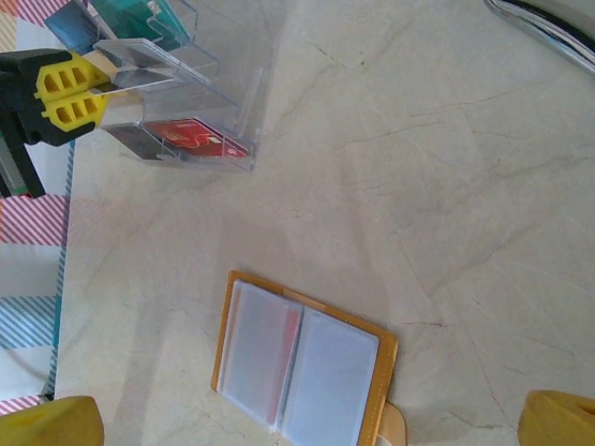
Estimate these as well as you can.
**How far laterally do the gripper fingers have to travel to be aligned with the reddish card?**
left 0.090 m

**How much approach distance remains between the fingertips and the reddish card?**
0.287 m

